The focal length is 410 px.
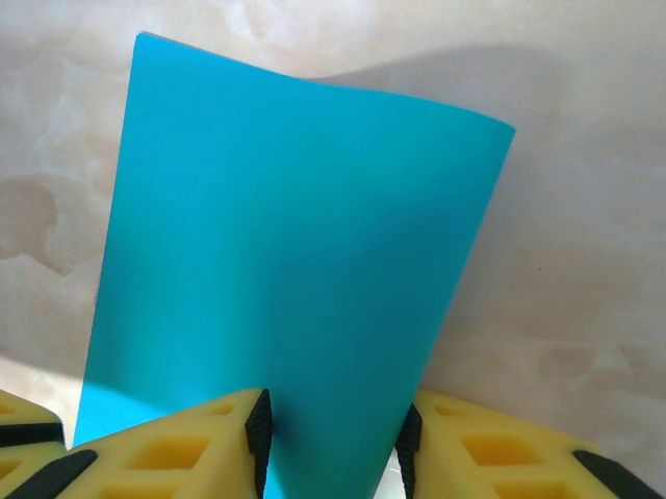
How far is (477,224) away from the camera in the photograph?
7.5 centimetres

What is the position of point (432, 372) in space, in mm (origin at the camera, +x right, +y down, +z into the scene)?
(22, 26, 90)

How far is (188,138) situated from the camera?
0.099 m

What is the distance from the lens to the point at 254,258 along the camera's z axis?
97mm

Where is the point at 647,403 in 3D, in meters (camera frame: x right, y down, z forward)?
(0.060, 0.029, 0.077)

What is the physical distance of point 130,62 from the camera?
0.102 meters

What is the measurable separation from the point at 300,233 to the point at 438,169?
33mm

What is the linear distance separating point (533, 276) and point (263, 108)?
0.219 ft

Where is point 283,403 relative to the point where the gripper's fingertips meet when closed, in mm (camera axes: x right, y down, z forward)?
(-12, 0, 4)

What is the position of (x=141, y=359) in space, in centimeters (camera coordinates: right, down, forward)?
(-5.4, 3.0, 11.5)

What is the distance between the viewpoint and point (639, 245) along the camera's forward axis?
0.240 ft

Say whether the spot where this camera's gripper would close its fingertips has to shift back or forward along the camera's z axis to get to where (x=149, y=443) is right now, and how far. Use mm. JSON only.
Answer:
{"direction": "back", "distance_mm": 24}

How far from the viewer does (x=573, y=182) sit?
0.246 feet

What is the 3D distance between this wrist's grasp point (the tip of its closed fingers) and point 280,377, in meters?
0.015

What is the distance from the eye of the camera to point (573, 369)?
0.080 metres

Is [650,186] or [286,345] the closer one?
[650,186]

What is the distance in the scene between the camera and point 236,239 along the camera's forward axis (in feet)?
0.321

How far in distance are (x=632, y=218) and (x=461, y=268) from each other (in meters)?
0.031

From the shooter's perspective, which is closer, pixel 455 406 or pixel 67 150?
pixel 455 406

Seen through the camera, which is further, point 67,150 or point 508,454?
point 67,150

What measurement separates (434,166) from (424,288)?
2.3cm

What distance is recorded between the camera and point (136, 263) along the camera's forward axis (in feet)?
0.363

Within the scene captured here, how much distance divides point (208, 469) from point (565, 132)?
0.271 ft

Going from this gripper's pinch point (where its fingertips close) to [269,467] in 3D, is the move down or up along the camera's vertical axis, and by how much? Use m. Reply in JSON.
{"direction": "down", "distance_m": 0.018}

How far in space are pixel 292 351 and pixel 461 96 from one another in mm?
65
